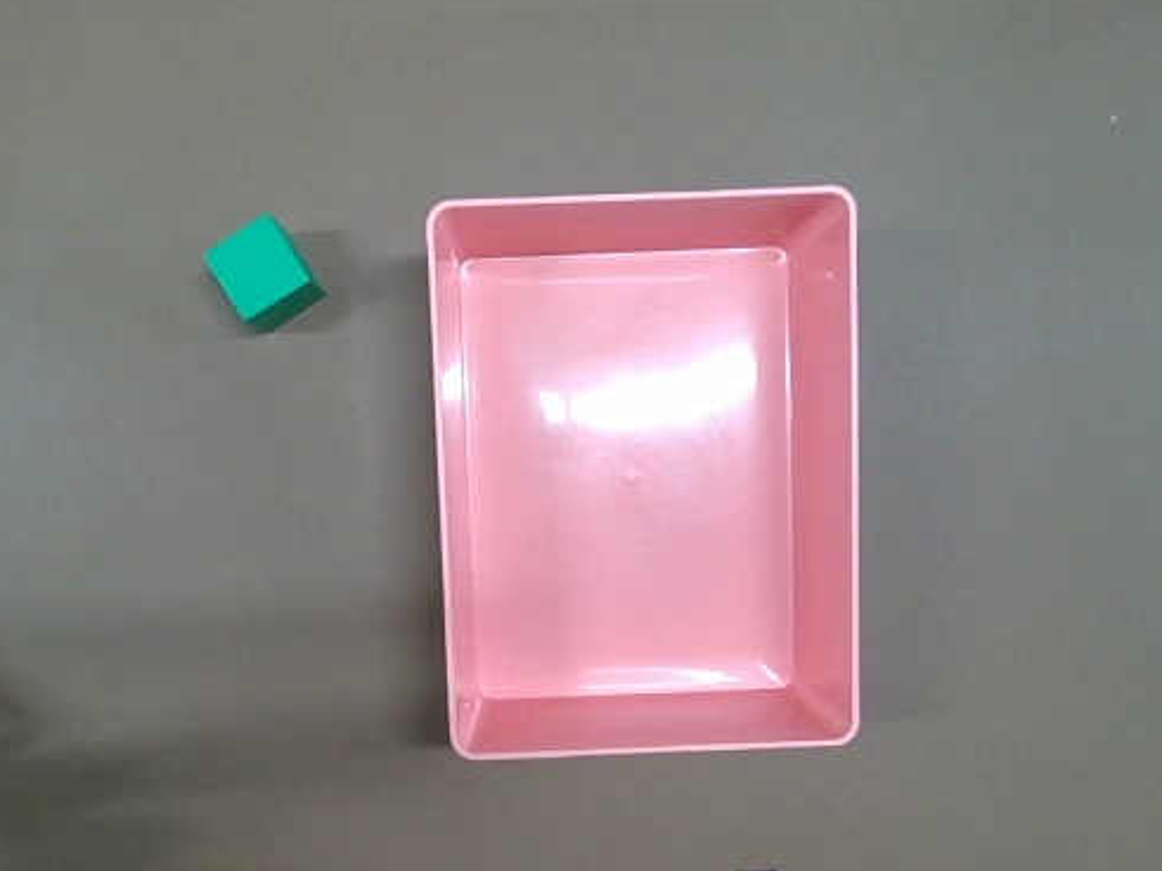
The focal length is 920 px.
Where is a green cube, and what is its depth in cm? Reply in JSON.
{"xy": [261, 268], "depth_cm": 56.4}
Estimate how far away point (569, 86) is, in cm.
59.3
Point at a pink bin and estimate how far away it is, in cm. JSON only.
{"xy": [644, 351], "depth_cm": 61.1}
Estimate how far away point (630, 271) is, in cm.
60.5
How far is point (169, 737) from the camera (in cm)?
64.3
